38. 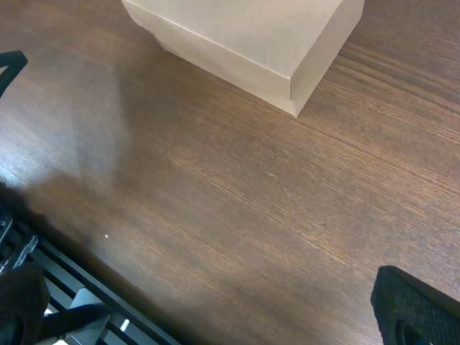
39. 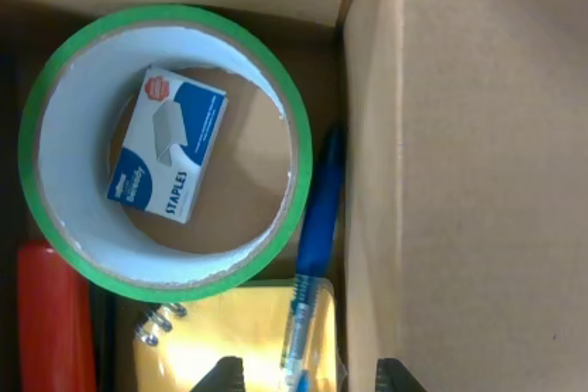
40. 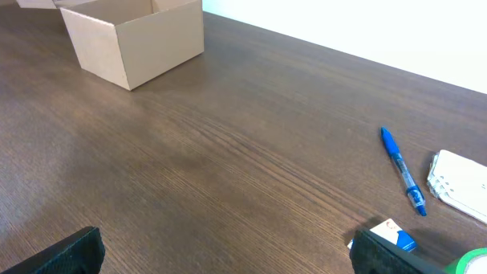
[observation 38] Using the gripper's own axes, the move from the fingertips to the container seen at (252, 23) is 0.034 meters right, 0.051 meters up and 0.244 meters forward.
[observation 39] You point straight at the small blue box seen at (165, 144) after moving 0.055 meters left and 0.022 meters up.
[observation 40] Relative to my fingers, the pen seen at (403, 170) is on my right.
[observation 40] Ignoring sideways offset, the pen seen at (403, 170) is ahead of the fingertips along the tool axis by 0.200 meters.
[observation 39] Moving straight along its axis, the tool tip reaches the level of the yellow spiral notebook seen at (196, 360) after 0.064 meters.
